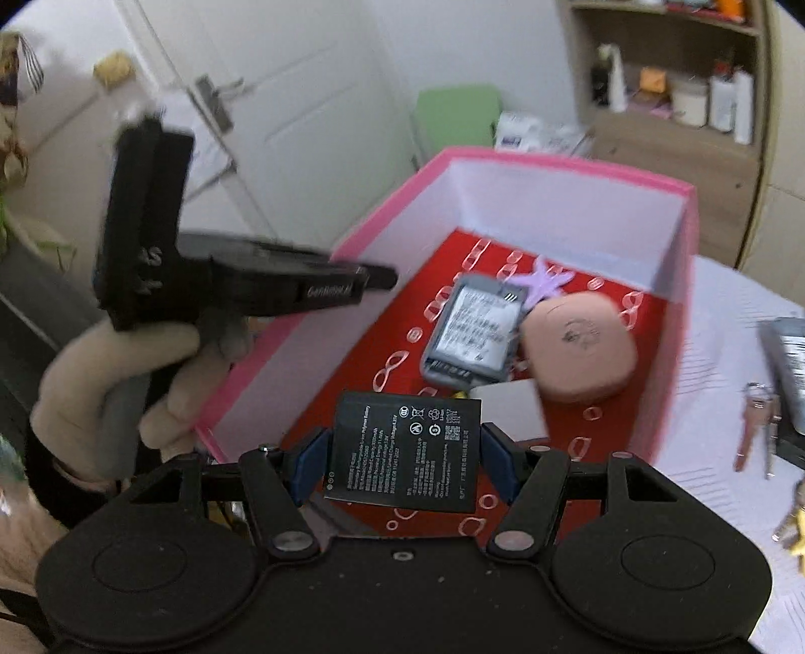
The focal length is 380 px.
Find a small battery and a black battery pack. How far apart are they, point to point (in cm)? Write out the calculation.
Small battery: at (471, 350), depth: about 26.0 cm
Black battery pack: at (398, 451), depth: about 12.2 cm
Offset across the image: about 6.0 cm
Depth offset = 26.0 - 12.2 = 13.8 cm
Distance = sqrt(offset across the image^2 + depth offset^2) = sqrt(6.0^2 + 13.8^2) = 15.0 cm
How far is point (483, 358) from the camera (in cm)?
25.5
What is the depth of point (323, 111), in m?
1.105
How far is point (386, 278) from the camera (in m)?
0.252
